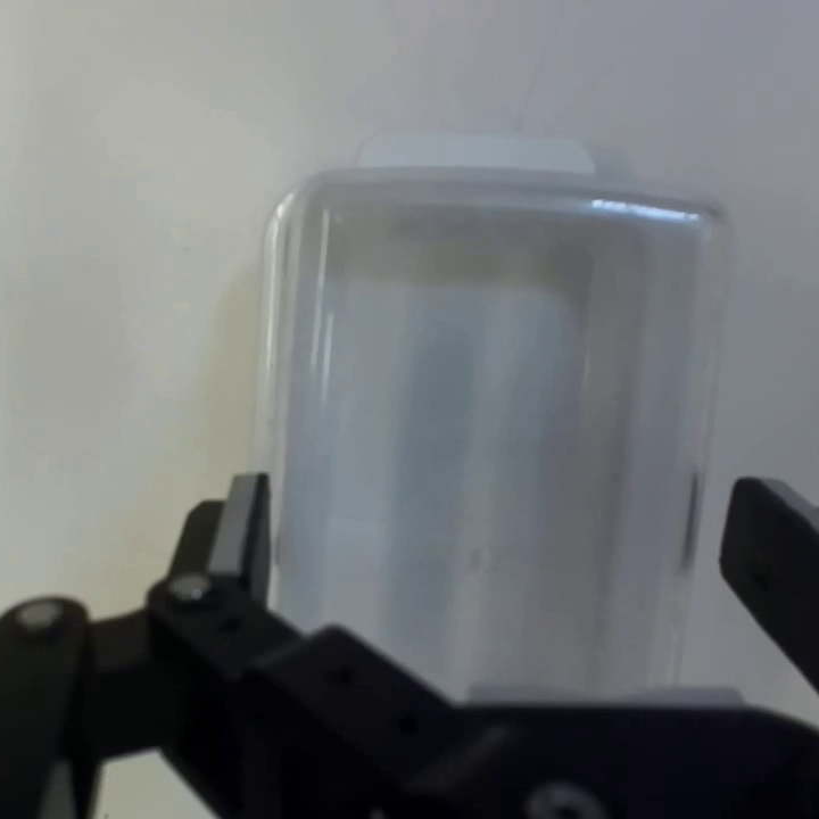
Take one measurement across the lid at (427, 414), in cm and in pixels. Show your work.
Physical size ~ 12.2 cm
Endpoints: (261, 406), (705, 430)
Apparent size = sqrt((705 - 261)**2 + (430 - 406)**2) = 445 px
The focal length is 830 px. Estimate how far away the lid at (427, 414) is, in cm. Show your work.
Distance = focal length * physical size / apparent size = 830 * 12.2 / 445 = 22.8 cm
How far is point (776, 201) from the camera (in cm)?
21.8
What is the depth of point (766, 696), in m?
0.239
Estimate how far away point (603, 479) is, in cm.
23.0
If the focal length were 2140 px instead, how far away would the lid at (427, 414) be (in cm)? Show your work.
Distance = focal length * physical size / apparent size = 2140 * 12.2 / 445 = 58.7 cm
